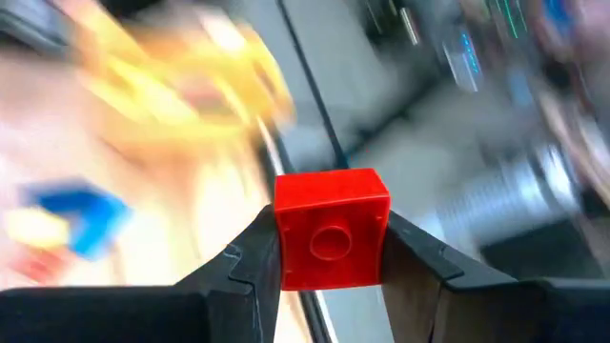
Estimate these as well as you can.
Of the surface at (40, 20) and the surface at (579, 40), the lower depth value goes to the surface at (40, 20).
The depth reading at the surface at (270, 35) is two hundred forty-one centimetres.
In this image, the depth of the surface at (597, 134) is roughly two hundred twenty-three centimetres.
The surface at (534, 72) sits two hundred sixty-three centimetres from the camera.
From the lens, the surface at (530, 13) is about two hundred sixty-two centimetres away.
